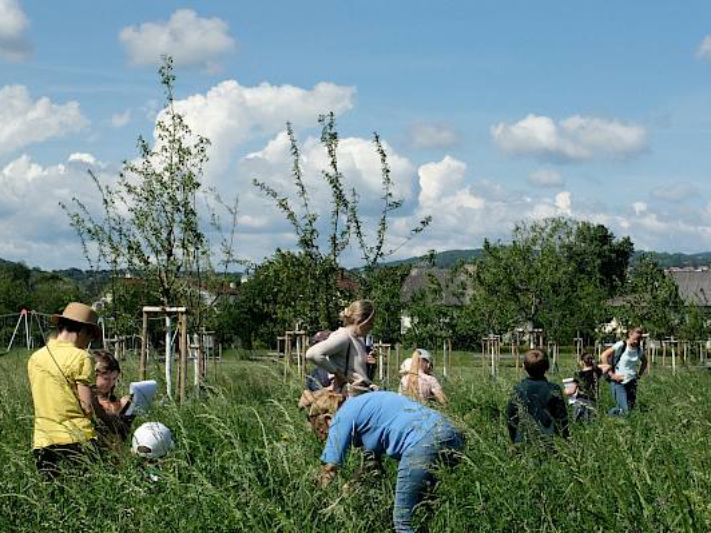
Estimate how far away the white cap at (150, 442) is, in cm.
654.3
